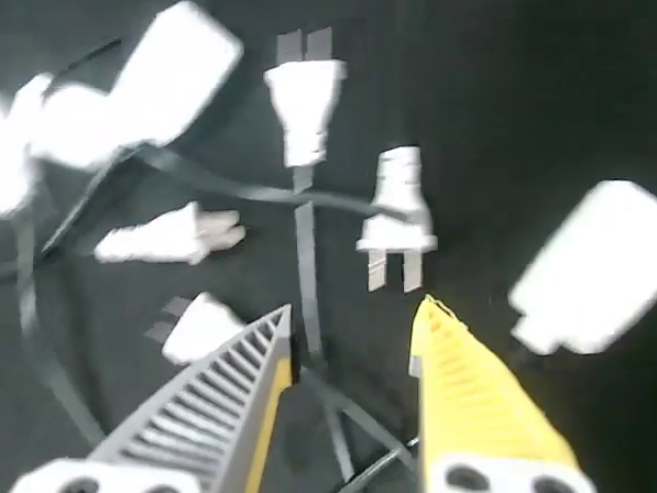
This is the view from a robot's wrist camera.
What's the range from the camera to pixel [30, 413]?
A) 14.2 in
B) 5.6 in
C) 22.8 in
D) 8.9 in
D
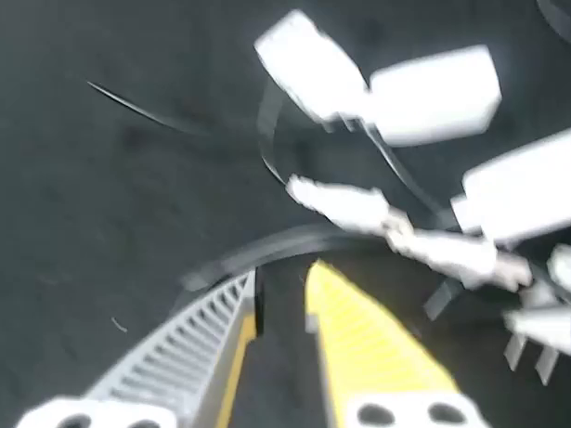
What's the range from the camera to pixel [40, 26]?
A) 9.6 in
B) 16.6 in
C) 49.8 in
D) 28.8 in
A
